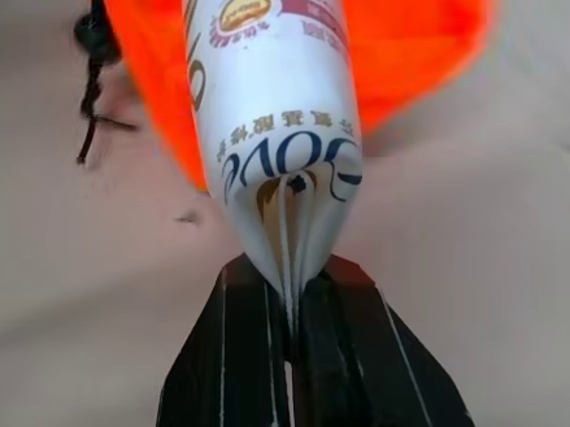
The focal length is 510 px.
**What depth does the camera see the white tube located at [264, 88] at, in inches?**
3.4 in

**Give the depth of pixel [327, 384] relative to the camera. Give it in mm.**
64 mm

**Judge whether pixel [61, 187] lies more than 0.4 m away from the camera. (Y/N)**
N

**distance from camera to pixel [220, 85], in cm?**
9.3 cm

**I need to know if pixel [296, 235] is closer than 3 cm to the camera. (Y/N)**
N

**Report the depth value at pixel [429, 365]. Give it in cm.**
6.7 cm

